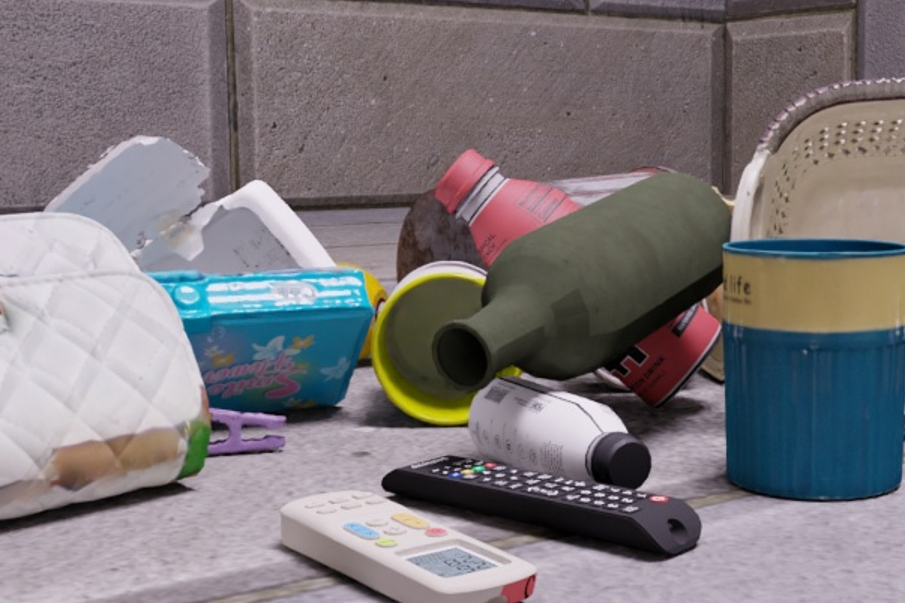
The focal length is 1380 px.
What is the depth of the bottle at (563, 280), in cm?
65.4
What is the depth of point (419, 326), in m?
0.737
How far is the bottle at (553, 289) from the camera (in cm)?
77.6
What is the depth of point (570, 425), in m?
0.586
